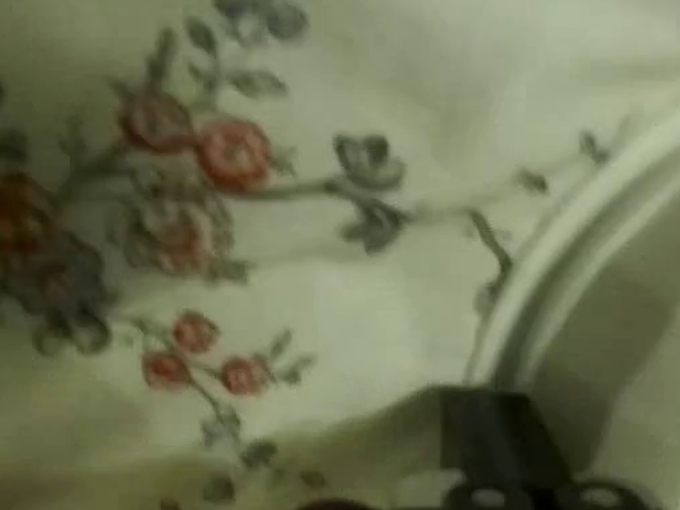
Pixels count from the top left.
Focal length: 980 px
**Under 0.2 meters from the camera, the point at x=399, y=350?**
Yes.

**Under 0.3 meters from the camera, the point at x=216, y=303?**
Yes.

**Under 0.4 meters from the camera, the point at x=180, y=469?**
Yes.

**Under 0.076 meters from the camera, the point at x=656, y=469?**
No.

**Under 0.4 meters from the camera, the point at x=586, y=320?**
Yes.

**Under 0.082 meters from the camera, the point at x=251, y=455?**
No.

